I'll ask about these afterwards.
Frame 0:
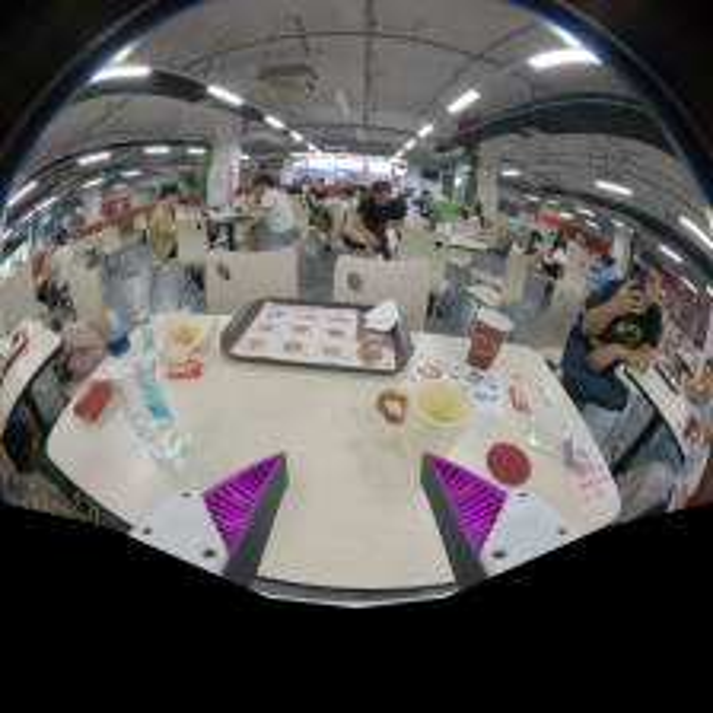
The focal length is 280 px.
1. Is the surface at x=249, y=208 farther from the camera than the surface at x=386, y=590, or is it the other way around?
the surface at x=249, y=208
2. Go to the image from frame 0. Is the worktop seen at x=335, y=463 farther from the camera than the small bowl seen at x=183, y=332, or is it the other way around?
the small bowl
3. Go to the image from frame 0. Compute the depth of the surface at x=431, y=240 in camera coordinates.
roughly 66.3 inches
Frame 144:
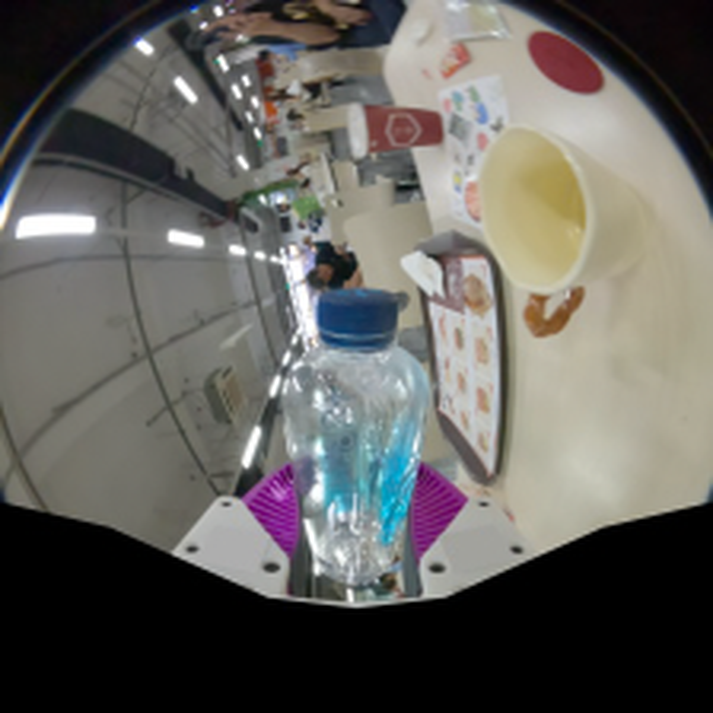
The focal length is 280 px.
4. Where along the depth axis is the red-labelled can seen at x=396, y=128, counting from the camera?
roughly 10.6 inches
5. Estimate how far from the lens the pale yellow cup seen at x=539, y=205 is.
roughly 5.3 inches
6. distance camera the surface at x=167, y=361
roughly 133.9 inches
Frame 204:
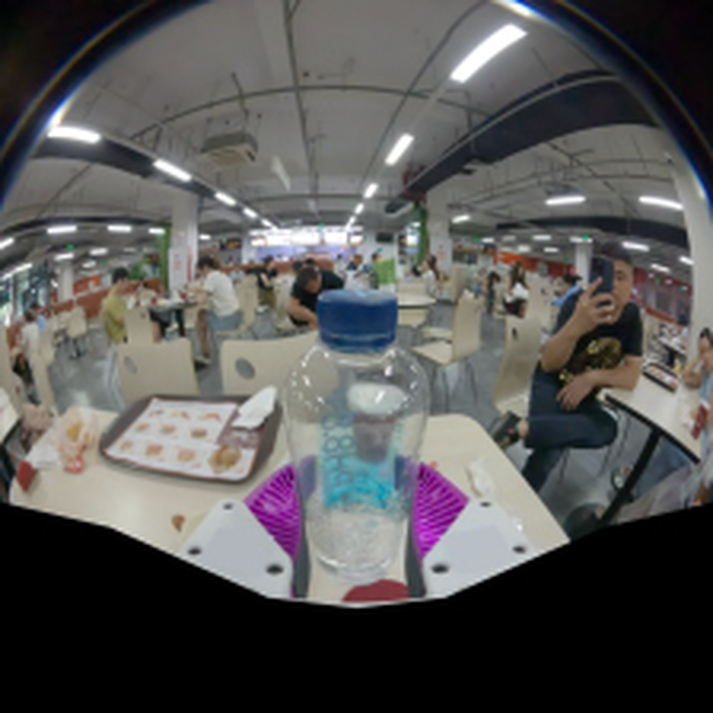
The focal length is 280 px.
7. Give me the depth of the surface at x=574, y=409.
roughly 30.5 inches
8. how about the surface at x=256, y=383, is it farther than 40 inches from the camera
no
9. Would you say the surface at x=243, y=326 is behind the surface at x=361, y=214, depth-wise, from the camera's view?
no
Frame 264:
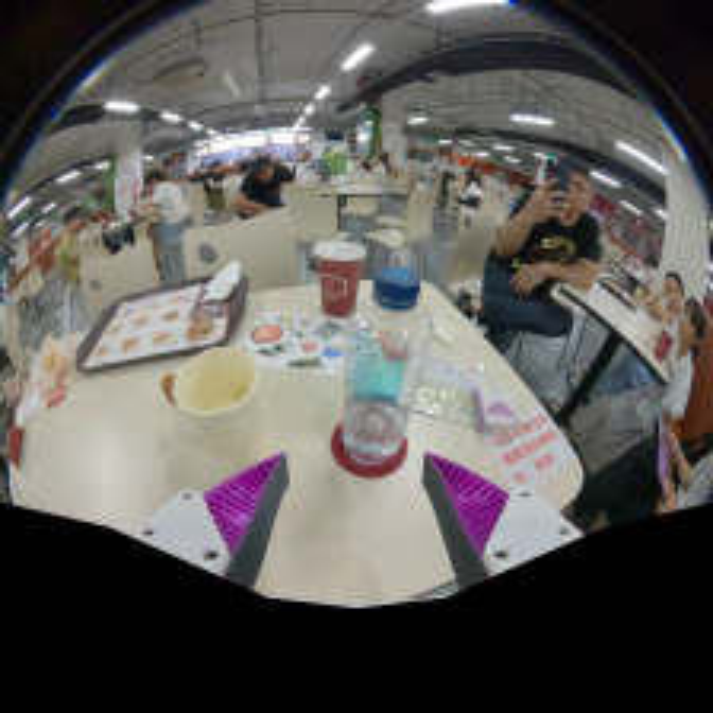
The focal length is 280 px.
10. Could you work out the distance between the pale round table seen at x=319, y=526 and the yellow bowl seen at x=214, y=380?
roughly 7.5 inches
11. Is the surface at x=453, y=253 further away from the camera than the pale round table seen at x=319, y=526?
yes
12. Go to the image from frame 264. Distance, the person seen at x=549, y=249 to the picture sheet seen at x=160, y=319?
roughly 50.9 inches
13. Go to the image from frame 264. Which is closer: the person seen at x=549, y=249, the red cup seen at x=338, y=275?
the red cup
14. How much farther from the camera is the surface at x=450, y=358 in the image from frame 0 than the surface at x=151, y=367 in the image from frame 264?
10.2 inches
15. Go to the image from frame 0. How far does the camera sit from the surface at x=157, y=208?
roughly 72.5 inches
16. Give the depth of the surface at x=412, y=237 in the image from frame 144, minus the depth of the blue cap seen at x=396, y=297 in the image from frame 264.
19.9 inches
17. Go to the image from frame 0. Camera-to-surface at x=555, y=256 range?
roughly 122.5 inches
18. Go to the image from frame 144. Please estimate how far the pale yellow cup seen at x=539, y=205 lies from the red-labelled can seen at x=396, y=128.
roughly 9.9 inches
